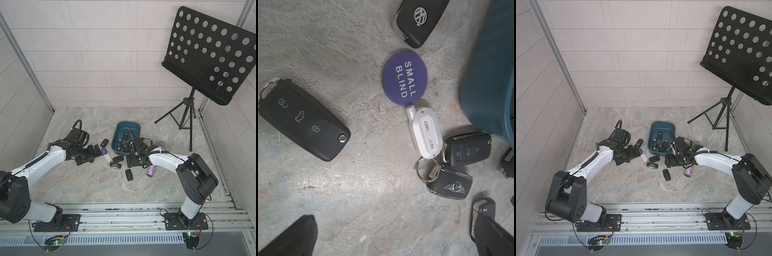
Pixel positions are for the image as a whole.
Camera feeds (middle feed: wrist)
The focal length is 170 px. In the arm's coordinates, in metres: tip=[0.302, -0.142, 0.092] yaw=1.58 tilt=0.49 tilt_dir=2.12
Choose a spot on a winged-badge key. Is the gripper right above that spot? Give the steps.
Winged-badge key: at (451, 187)
Going straight down, the gripper lands at: (361, 161)
Offset right in the picture ≈ 0.097 m
Offset up in the picture ≈ -0.040 m
Picture right, in the arm's axes = (cos(yaw), sin(yaw)) = (cos(1.58), sin(1.58)) = (-0.009, 1.000)
Picture up, in the arm's axes = (-sin(yaw), cos(yaw)) = (-1.000, -0.009)
Move = offset right * picture right + offset up * picture up = 0.097 * (-0.009, 1.000) + (-0.040) * (-1.000, -0.009) = (0.039, 0.097) m
Target = tip + move = (0.302, -0.142) + (0.039, 0.097) = (0.341, -0.045) m
Distance to move = sqrt(0.039^2 + 0.097^2) = 0.105 m
Lined up (within 0.02 m)? 0.105 >= 0.02, so no
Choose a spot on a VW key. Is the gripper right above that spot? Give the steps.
VW key: at (423, 5)
Going straight down, the gripper lands at: (361, 161)
Offset right in the picture ≈ 0.053 m
Offset up in the picture ≈ 0.128 m
Picture right, in the arm's axes = (cos(yaw), sin(yaw)) = (cos(1.58), sin(1.58)) = (-0.009, 1.000)
Picture up, in the arm's axes = (-sin(yaw), cos(yaw)) = (-1.000, -0.009)
Move = offset right * picture right + offset up * picture up = 0.053 * (-0.009, 1.000) + 0.128 * (-1.000, -0.009) = (-0.128, 0.052) m
Target = tip + move = (0.302, -0.142) + (-0.128, 0.052) = (0.174, -0.090) m
Distance to move = sqrt((-0.128)^2 + 0.052^2) = 0.138 m
Lined up (within 0.02 m)? 0.138 >= 0.02, so no
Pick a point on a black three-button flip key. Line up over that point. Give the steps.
Black three-button flip key: at (304, 119)
Going straight down, the gripper lands at: (361, 161)
Offset right in the picture ≈ -0.044 m
Offset up in the picture ≈ 0.045 m
Picture right, in the arm's axes = (cos(yaw), sin(yaw)) = (cos(1.58), sin(1.58)) = (-0.009, 1.000)
Picture up, in the arm's axes = (-sin(yaw), cos(yaw)) = (-1.000, -0.009)
Move = offset right * picture right + offset up * picture up = -0.044 * (-0.009, 1.000) + 0.045 * (-1.000, -0.009) = (-0.045, -0.044) m
Target = tip + move = (0.302, -0.142) + (-0.045, -0.044) = (0.257, -0.186) m
Distance to move = sqrt((-0.045)^2 + (-0.044)^2) = 0.063 m
Lined up before moving (within 0.02 m)? 0.063 >= 0.02, so no
